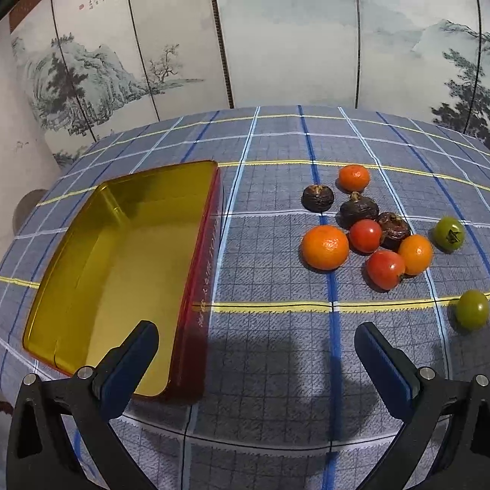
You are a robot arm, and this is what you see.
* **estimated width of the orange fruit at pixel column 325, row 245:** 4.0 centimeters
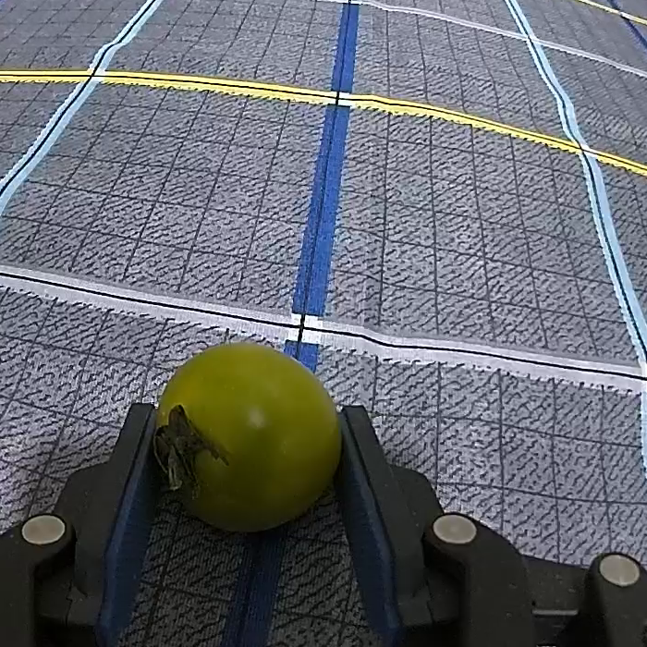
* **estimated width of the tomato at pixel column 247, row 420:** 3.4 centimeters
